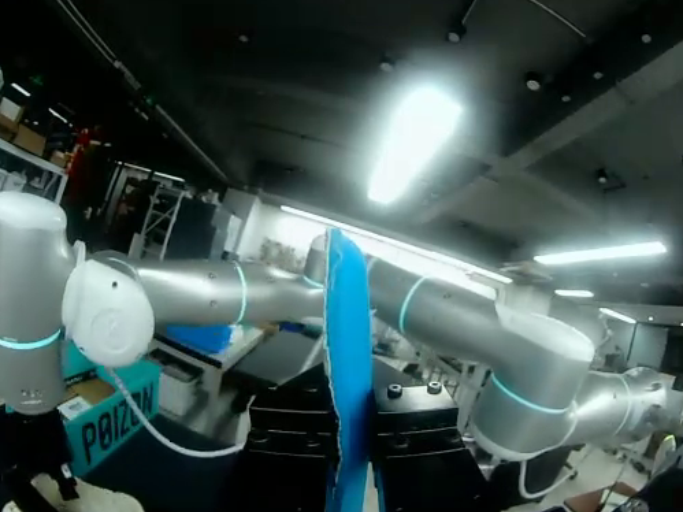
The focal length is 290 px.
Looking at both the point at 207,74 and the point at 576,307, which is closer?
the point at 207,74

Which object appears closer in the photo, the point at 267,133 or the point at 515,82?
the point at 515,82

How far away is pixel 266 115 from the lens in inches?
144.65

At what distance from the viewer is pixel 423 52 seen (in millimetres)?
1968

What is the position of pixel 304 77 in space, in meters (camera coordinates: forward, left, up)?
(2.693, 0.419, 1.932)

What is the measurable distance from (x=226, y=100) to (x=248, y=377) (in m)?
3.79

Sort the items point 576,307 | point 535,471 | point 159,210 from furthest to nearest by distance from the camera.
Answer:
point 576,307, point 159,210, point 535,471

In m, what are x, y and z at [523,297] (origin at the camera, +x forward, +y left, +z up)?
(5.670, -4.174, -0.973)

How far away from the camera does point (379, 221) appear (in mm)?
5726

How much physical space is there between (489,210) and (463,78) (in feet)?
9.02

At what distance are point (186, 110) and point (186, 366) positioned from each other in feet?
13.04

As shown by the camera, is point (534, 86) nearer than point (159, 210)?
Yes

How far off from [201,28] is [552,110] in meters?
3.54

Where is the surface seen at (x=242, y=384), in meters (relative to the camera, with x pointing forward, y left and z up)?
(1.222, 0.471, -0.605)

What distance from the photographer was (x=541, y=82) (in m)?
1.67

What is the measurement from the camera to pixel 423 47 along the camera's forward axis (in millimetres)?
1910

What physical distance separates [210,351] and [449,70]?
2798mm

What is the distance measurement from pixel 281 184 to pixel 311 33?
382.4 cm

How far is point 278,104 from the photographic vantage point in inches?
130.85

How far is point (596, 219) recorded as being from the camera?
9.873 feet

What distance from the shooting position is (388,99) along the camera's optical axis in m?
2.69

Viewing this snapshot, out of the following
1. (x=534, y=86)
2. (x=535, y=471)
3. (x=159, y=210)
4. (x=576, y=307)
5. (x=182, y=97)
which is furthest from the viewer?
(x=576, y=307)

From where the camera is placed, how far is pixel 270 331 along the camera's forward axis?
2.22 metres
